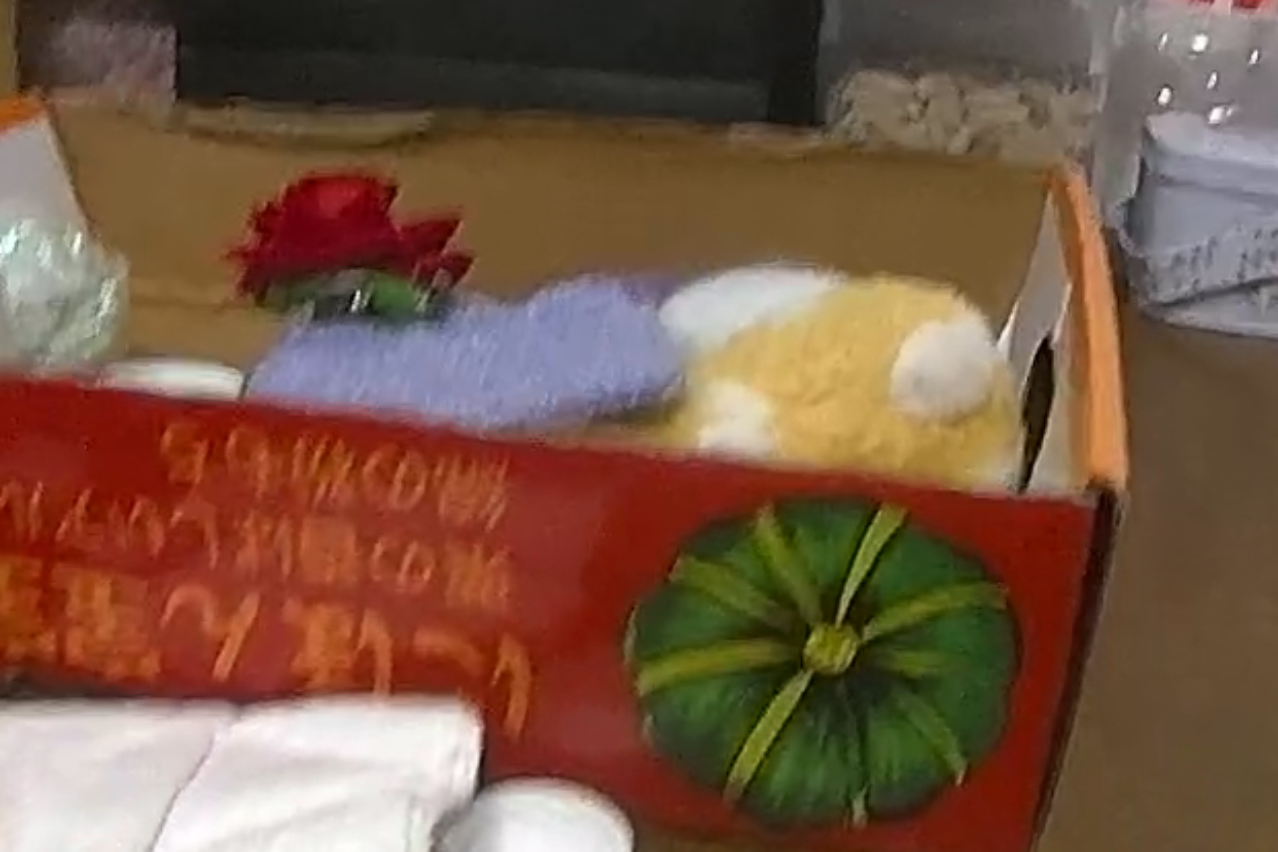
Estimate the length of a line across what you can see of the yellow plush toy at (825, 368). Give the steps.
Physical size ≈ 6.6 cm
Opposite edges: (681, 349), (1017, 394)
Size in pixels = sqrt((1017 - 681)^2 + (394 - 349)^2) = 339 px
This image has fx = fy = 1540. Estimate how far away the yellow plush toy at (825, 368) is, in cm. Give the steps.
Distance from the camera = focal length * physical size / size in pixels = 1540 * 6.6 / 339 = 30.0 cm
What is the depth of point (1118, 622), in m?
0.324
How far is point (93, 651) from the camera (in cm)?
26.4
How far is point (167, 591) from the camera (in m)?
0.253
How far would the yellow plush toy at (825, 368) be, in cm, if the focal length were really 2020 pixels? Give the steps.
Distance from the camera = focal length * physical size / size in pixels = 2020 * 6.6 / 339 = 39.3 cm
